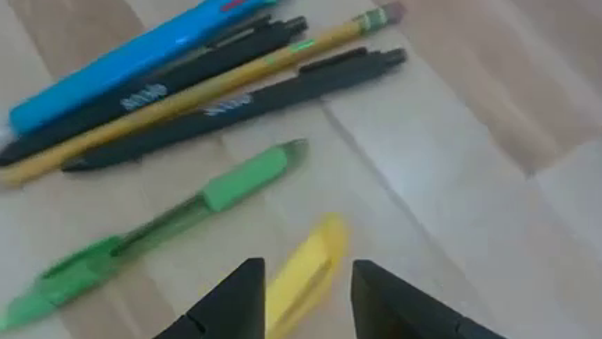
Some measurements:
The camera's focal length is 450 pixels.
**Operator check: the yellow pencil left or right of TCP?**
Left

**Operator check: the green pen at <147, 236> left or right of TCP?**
Left

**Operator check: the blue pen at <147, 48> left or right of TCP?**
Left

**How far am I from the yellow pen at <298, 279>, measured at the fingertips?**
5.2 cm

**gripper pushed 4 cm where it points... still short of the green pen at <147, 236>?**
Yes

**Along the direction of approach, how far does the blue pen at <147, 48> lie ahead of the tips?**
10.2 cm

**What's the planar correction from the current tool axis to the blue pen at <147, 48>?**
6.0 cm left, then 4.9 cm up

